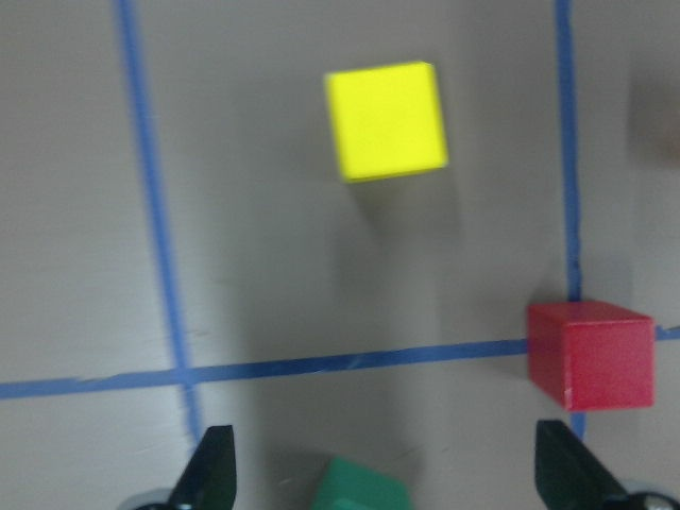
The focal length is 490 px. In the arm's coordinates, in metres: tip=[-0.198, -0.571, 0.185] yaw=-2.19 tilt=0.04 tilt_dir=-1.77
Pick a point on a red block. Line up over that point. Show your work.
Red block: pixel (591, 347)
Going straight down, the gripper lands at: (352, 314)
Error right in the picture ≈ 0.145 m
Error up in the picture ≈ -0.014 m
Picture right, in the arm's axes = (cos(yaw), sin(yaw)) = (cos(-2.19), sin(-2.19)) = (-0.580, -0.814)
Picture up, in the arm's axes = (-sin(yaw), cos(yaw)) = (0.814, -0.580)
Move = error right × picture right + error up × picture up = 0.145 × (-0.580, -0.814) + (-0.014) × (0.814, -0.580) = (-0.095, -0.110) m
New position = tip + move = (-0.198, -0.571) + (-0.095, -0.110) = (-0.293, -0.681) m
Length of the move = √((-0.095)² + (-0.110)²) = 0.145 m
Lined up to begin with (within 0.02 m)? 0.145 ≥ 0.02, so no
